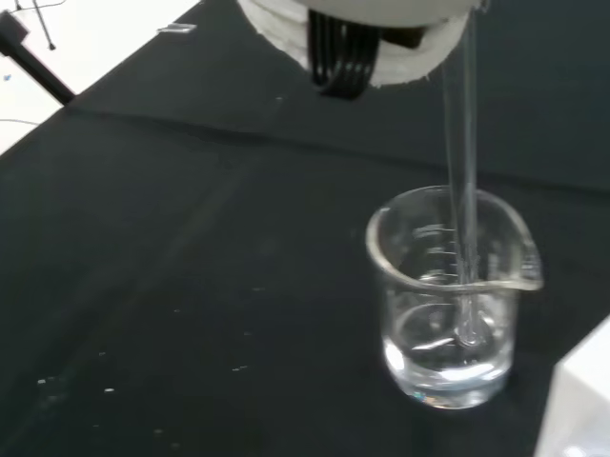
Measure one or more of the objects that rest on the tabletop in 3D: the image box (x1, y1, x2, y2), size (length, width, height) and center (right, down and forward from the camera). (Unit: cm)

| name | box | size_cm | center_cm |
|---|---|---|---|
| clear glass beaker | [366, 187, 542, 408] | [6.7, 6.6, 9.9] | [7.0, 3.8, 29.0] |

